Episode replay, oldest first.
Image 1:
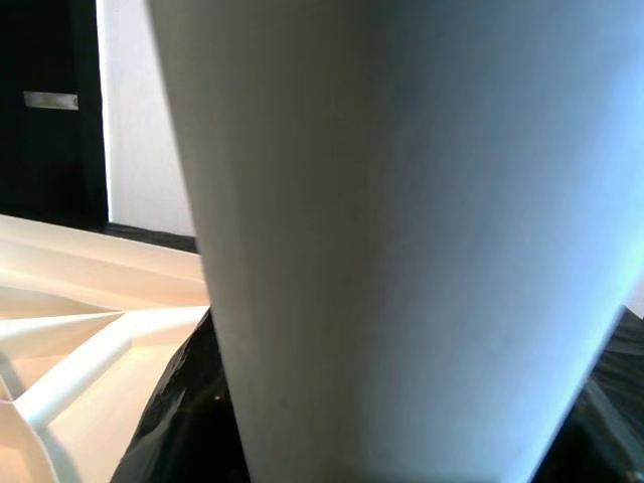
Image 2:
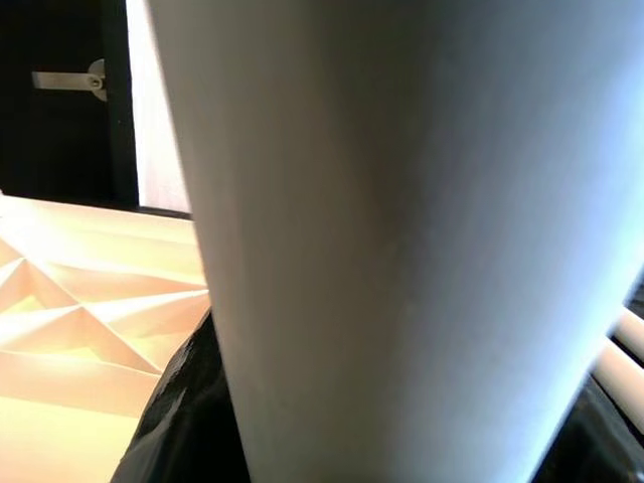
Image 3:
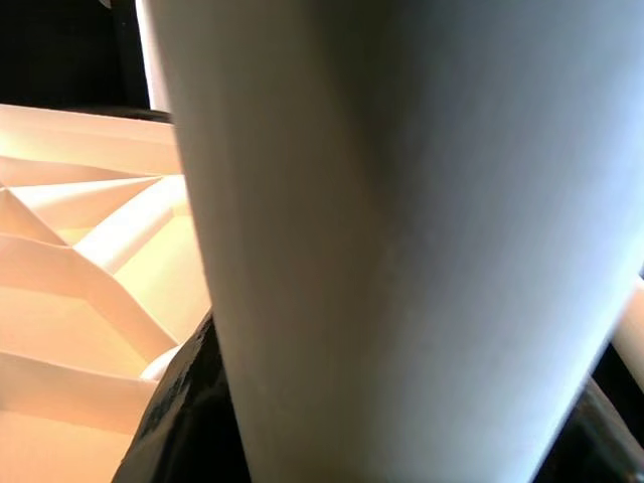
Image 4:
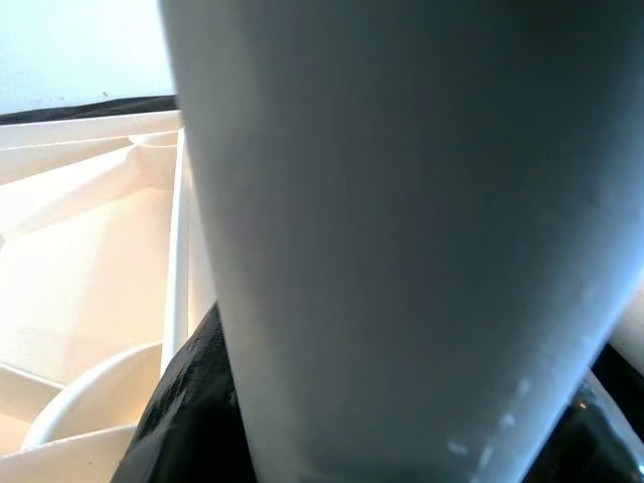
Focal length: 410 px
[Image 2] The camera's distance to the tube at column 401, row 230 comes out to four centimetres.
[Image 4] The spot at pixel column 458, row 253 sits five centimetres from the camera.
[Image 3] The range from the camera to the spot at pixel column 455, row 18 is four centimetres.
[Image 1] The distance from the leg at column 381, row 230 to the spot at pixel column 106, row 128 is sixty-two centimetres.
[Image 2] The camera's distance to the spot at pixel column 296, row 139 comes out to four centimetres.
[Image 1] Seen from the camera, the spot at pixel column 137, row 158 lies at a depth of fifty-seven centimetres.
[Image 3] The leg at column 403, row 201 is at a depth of four centimetres.
